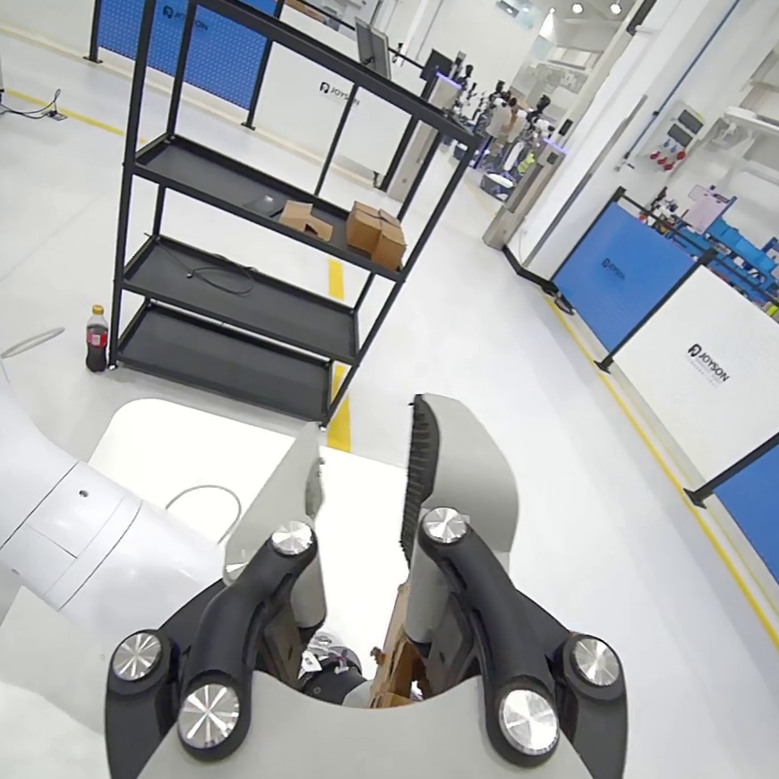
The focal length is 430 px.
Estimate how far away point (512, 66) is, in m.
4.342
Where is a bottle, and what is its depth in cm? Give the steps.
Pixel: (97, 338)
Opposite edges: (96, 304), (96, 372)
Span in the image = 372 - 304 = 68 px
Actual span ≈ 19.3 cm
Distance = focal length · actual span / span in the image = 430 · 19.3 / 68 = 122.0 cm
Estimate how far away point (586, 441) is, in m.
2.380
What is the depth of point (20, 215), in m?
1.575
